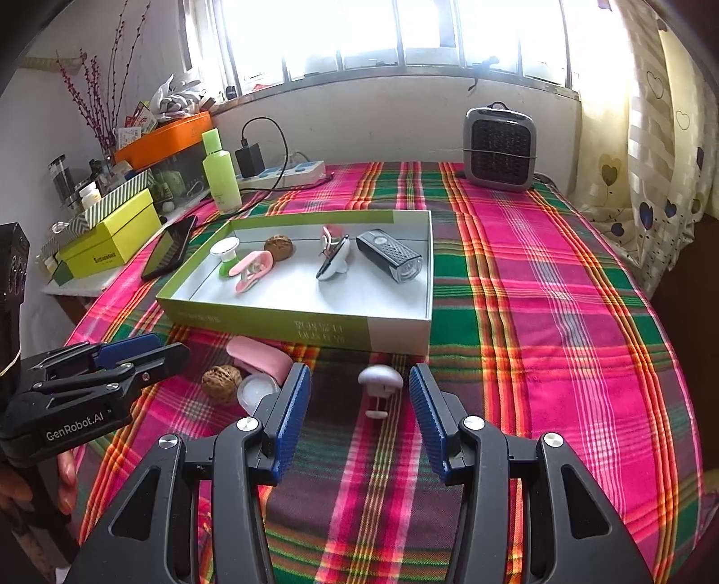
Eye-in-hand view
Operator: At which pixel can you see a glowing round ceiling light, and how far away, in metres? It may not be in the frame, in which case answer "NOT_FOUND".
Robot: NOT_FOUND
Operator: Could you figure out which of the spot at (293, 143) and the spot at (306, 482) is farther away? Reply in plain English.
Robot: The spot at (293, 143) is the farther one.
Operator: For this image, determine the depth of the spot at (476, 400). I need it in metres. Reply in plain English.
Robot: The spot at (476, 400) sits about 0.149 metres away.
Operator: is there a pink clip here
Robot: yes
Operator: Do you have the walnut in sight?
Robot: yes
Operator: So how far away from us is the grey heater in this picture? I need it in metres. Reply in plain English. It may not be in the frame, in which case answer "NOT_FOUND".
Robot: Close to 0.332 metres.
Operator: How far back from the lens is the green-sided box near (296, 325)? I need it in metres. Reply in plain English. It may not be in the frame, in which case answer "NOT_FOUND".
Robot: Roughly 0.182 metres from the viewpoint.
